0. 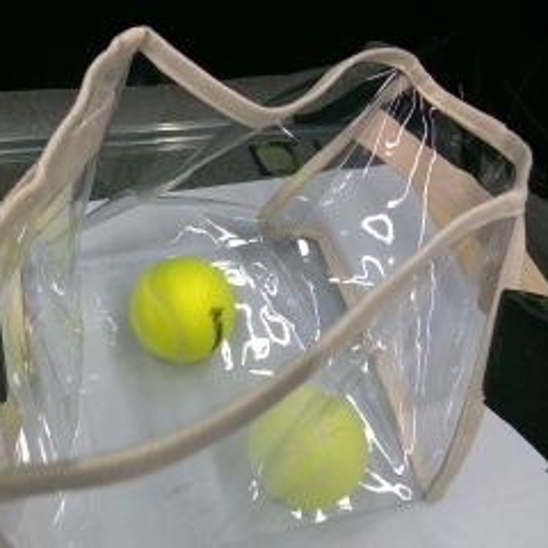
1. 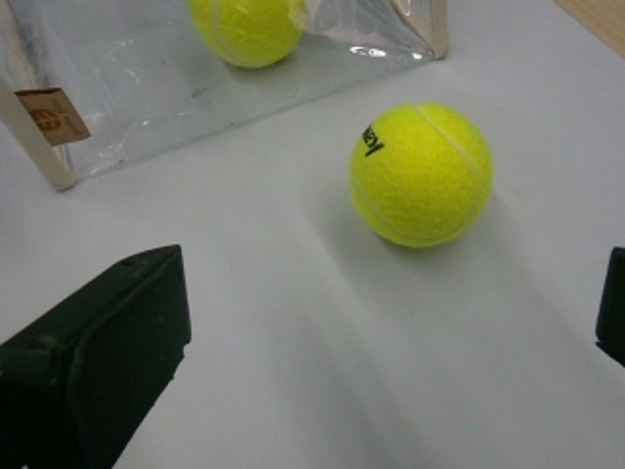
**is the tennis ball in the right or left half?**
right

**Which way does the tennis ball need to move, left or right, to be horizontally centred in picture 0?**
right

